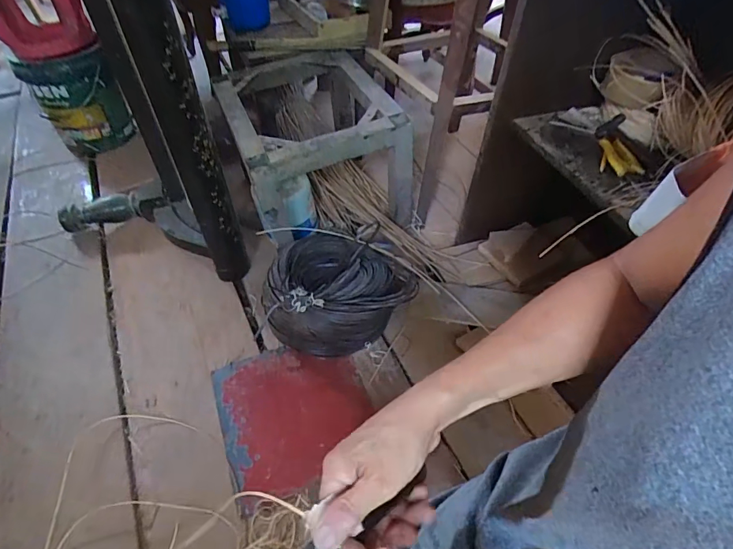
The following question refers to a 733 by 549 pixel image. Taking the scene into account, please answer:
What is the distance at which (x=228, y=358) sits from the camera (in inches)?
39.82

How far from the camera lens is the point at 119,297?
113.3 centimetres

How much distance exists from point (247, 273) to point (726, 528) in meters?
1.11

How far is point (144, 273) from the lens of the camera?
1172mm

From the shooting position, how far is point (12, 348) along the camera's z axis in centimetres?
100.7

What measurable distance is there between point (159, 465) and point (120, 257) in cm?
61.7

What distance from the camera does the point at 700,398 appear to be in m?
0.20

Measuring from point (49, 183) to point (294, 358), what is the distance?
3.529 ft

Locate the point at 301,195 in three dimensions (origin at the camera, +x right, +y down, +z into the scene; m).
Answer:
(-0.165, -0.200, 1.103)

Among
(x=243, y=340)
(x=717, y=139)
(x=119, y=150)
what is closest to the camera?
(x=717, y=139)

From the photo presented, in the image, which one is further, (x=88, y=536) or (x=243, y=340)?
(x=243, y=340)

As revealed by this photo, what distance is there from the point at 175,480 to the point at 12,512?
0.28 m

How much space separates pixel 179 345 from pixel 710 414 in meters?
1.03

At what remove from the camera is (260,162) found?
942 mm

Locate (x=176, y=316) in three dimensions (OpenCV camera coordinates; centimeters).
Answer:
(-46.9, 10.5, 107.7)

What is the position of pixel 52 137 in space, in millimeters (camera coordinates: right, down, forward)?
(-1154, -504, 1601)

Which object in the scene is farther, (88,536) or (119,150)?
(119,150)

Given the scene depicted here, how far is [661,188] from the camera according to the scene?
0.64 meters

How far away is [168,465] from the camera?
0.85 m

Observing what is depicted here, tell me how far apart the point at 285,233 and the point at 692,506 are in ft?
3.10

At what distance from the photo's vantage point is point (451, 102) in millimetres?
1008

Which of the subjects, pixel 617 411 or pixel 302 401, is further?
pixel 302 401

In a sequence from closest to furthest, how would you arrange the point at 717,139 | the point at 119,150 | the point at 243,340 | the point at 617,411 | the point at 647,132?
the point at 617,411 → the point at 717,139 → the point at 647,132 → the point at 243,340 → the point at 119,150
